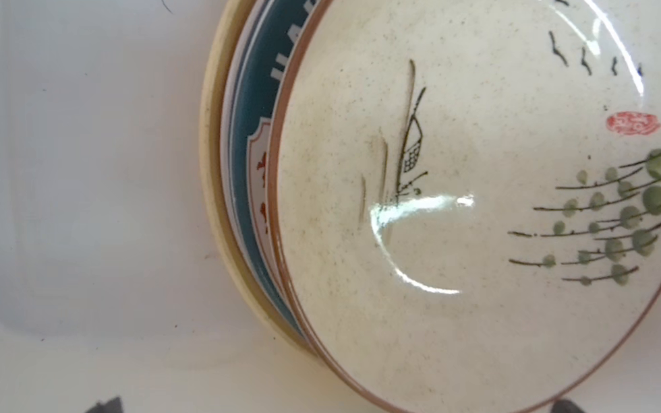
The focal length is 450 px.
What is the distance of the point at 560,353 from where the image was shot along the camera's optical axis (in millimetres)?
189

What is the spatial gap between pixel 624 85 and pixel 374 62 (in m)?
0.105

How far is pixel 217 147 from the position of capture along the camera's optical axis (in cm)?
14.8

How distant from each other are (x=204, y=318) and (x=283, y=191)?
99 millimetres

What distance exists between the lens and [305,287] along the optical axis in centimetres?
14.7

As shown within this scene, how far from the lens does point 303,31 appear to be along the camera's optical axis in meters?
0.121

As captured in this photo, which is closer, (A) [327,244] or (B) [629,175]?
(A) [327,244]

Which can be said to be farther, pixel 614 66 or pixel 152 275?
pixel 152 275

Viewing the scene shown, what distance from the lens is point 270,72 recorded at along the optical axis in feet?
0.436

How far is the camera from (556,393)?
18.6cm

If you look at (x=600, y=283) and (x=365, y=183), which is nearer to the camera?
(x=365, y=183)

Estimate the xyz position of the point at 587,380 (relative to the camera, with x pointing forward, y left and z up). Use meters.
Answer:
(0.200, -0.110, -0.069)

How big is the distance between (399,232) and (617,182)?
0.097 m

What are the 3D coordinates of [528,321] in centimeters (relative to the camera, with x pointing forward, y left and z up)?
(19.1, -8.2, -4.3)

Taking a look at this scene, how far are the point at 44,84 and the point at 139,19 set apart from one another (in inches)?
1.64

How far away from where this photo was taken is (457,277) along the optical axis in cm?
18.5

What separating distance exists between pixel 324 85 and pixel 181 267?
4.12 inches

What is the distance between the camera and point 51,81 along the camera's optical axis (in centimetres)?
16.8

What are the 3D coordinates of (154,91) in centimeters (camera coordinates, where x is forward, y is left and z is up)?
(17.8, 7.0, 4.3)

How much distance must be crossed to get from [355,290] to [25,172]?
0.432 feet

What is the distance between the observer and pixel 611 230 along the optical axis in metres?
0.192
